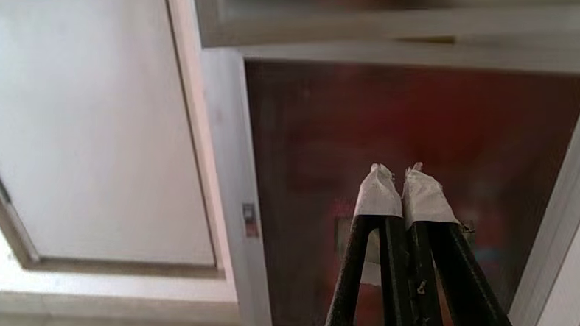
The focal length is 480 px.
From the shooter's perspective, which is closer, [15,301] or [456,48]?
[456,48]

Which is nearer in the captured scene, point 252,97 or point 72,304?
point 252,97

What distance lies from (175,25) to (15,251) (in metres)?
0.81

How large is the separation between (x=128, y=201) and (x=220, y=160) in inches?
18.64

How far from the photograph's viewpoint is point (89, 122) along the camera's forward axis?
114.1cm

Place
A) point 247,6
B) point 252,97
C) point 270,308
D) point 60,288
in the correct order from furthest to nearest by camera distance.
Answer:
point 60,288 > point 270,308 > point 252,97 > point 247,6

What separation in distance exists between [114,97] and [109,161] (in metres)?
0.17

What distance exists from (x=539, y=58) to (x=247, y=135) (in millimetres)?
487

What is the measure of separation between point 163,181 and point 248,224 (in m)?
0.34

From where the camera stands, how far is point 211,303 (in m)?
1.39

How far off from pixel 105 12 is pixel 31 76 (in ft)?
0.78

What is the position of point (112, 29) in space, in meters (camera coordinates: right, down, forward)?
(-0.340, -0.259, 1.015)

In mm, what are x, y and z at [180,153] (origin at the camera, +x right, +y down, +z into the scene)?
(-247, -19, 1154)

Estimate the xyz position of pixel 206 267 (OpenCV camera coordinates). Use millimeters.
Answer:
(-226, 293, 1350)

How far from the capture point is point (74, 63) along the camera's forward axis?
106.7cm

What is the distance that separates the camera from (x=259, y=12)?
0.59 meters

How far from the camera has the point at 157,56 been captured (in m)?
1.03

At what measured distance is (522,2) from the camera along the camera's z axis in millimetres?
625

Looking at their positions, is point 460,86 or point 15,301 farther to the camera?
point 15,301

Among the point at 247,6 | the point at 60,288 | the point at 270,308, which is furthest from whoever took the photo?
the point at 60,288

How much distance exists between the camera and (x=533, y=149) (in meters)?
0.78

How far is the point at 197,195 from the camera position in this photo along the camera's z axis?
1.21m

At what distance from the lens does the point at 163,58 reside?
3.389ft
